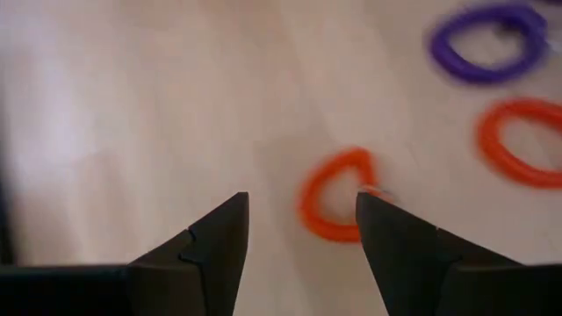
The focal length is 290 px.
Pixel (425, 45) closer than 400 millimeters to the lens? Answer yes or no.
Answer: yes
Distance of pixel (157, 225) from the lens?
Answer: 192 millimeters
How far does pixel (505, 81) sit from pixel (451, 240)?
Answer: 144 millimeters
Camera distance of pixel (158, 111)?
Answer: 201 millimeters
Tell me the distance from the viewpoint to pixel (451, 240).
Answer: 67 millimeters
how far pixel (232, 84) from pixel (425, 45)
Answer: 124 millimeters
